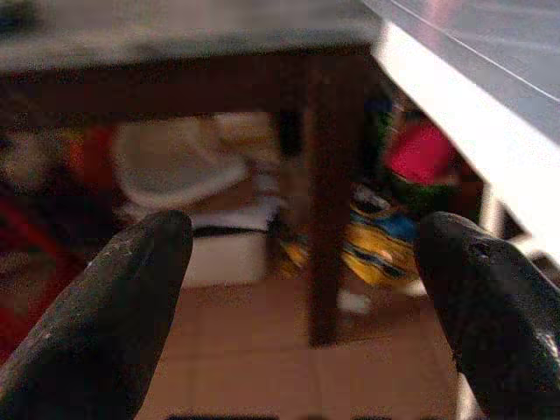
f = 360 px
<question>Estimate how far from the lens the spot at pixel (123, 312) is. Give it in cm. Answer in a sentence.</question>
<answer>From the viewpoint of this photo, the spot at pixel (123, 312) is 6.3 centimetres away.</answer>
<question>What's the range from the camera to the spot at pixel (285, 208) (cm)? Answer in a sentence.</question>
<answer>The spot at pixel (285, 208) appears at a camera distance of 85.1 centimetres.</answer>
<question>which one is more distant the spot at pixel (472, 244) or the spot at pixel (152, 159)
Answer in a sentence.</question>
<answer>Comparing the spot at pixel (472, 244) with the spot at pixel (152, 159), the object at greater depth is the spot at pixel (152, 159).</answer>
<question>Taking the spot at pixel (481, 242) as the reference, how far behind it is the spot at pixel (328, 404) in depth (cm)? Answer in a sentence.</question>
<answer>The offset in depth of the spot at pixel (328, 404) relative to the spot at pixel (481, 242) is 63.1 centimetres.</answer>
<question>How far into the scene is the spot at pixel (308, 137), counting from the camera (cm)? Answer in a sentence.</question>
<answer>The estimated depth of the spot at pixel (308, 137) from the camera is 42.4 centimetres.</answer>
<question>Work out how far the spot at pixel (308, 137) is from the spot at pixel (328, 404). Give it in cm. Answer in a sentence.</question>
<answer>The spot at pixel (308, 137) and the spot at pixel (328, 404) are 55.6 centimetres apart.</answer>
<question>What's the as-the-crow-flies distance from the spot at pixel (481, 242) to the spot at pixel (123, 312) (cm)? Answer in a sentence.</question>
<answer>The spot at pixel (481, 242) and the spot at pixel (123, 312) are 7.3 centimetres apart.</answer>
